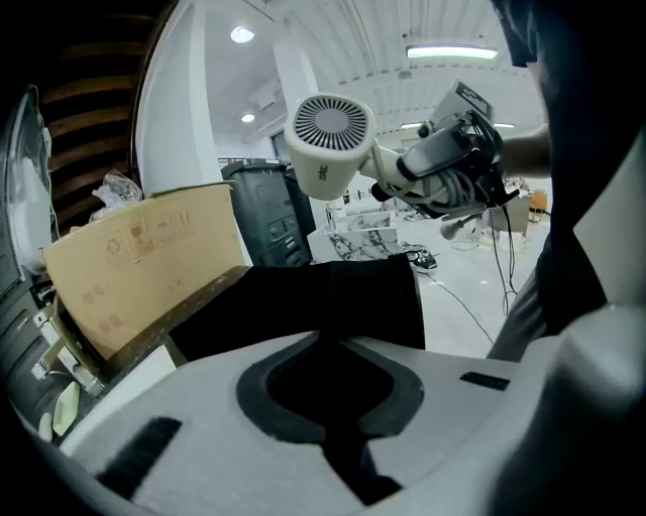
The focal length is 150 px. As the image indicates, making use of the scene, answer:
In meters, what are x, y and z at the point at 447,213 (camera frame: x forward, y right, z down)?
(0.151, 0.151, -0.053)

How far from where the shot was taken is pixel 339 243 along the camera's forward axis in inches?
29.87

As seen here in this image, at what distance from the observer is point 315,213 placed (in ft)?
4.33

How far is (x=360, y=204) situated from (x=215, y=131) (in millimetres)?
5366

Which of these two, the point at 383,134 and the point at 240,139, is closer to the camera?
the point at 383,134

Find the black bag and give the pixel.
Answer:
(303,302)

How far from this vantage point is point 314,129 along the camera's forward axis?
95 mm

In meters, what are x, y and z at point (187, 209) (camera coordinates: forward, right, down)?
(0.300, -0.343, -0.120)

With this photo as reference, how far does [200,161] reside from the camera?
0.48 m

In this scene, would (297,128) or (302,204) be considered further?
(302,204)

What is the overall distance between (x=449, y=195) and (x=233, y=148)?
6.71 metres

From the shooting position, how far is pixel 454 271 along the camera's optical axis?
1.32 meters

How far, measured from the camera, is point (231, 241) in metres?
0.45

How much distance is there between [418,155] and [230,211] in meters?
0.50

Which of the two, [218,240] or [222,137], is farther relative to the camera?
[222,137]

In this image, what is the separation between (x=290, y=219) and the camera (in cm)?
116.9

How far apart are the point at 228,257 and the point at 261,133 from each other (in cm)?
663.5

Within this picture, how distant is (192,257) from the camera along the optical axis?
0.33 meters
